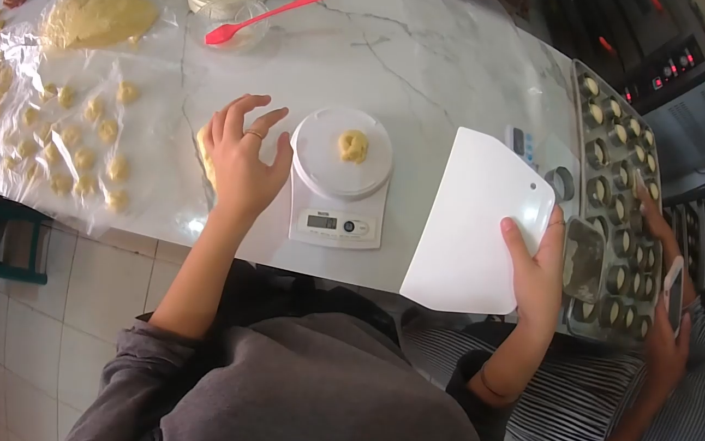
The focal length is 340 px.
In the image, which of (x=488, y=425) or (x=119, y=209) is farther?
(x=119, y=209)

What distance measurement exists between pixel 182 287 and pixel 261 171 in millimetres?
141

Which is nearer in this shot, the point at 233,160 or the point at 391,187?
the point at 233,160

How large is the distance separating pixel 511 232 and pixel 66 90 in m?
0.65

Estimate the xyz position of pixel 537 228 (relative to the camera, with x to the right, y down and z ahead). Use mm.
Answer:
(188, 5, 300)

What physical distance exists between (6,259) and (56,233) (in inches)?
13.50

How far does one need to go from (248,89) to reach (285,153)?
18.1 centimetres

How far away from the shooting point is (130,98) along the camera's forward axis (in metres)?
0.40

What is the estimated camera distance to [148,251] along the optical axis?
3.597ft

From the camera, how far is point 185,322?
28.6 centimetres

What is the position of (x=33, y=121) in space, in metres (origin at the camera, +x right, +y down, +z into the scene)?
(-0.509, -0.180, 0.344)

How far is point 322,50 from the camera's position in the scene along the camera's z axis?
0.48 meters

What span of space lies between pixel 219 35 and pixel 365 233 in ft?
1.20

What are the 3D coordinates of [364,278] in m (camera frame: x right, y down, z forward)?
(0.016, 0.075, 0.435)

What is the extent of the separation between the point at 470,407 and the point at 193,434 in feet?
0.94

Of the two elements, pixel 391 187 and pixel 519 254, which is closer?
pixel 519 254

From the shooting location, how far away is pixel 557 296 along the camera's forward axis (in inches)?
10.59

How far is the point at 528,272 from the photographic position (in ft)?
0.92

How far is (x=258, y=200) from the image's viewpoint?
1.060 feet

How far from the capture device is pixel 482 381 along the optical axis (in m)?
0.32

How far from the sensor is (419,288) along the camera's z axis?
0.34 metres
